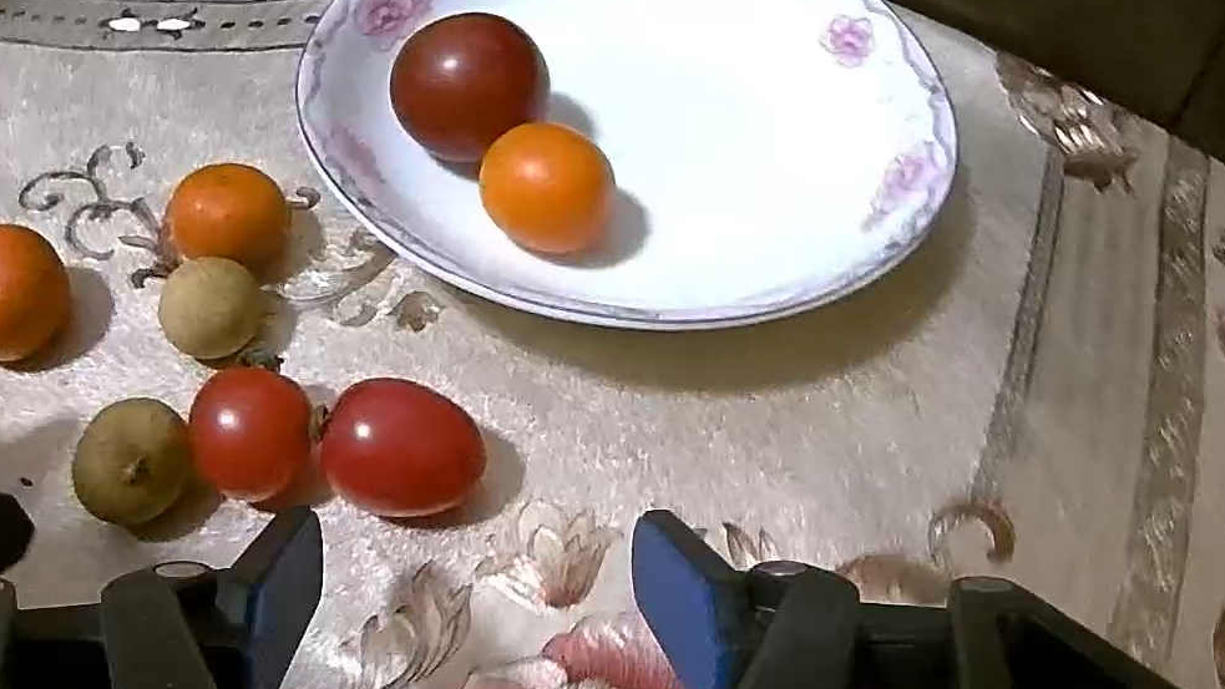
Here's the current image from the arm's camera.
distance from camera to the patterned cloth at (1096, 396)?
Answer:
Relative to the camera, the patterned cloth at (1096, 396) sits at a depth of 20.8 centimeters.
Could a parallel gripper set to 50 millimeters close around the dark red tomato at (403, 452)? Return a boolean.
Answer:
true
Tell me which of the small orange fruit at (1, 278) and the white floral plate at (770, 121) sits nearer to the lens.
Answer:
Of the white floral plate at (770, 121) and the small orange fruit at (1, 278), the one nearer the lens is the small orange fruit.
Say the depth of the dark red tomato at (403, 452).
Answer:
From where the picture was taken, the dark red tomato at (403, 452) is about 18.3 centimeters away.
